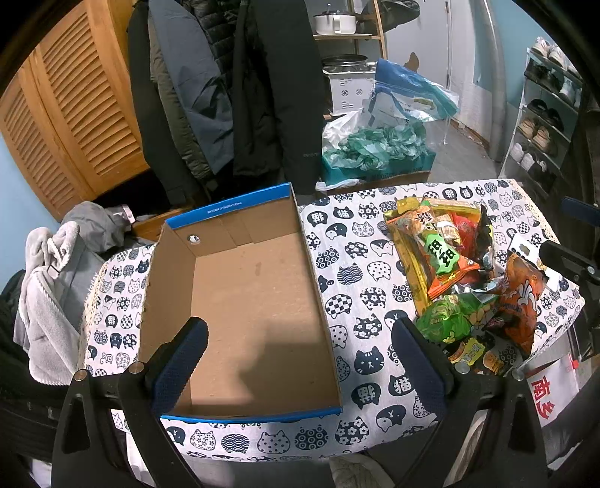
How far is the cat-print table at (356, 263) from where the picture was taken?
~34.8 cm
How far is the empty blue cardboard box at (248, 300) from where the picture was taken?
~35.1 cm
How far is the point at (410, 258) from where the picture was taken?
~32.7 cm
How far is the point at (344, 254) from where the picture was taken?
~36.0 cm
